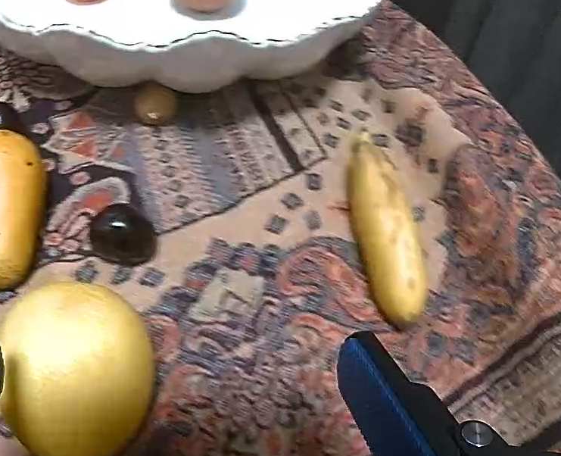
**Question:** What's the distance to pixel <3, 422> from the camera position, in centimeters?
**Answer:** 14.2

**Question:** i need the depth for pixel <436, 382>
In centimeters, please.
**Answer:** 19.1

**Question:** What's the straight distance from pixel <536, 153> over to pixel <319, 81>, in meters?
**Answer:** 0.151

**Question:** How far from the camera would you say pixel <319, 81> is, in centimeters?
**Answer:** 28.9

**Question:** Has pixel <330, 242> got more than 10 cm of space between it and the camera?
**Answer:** Yes

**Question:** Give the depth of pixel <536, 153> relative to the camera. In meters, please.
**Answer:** 0.267

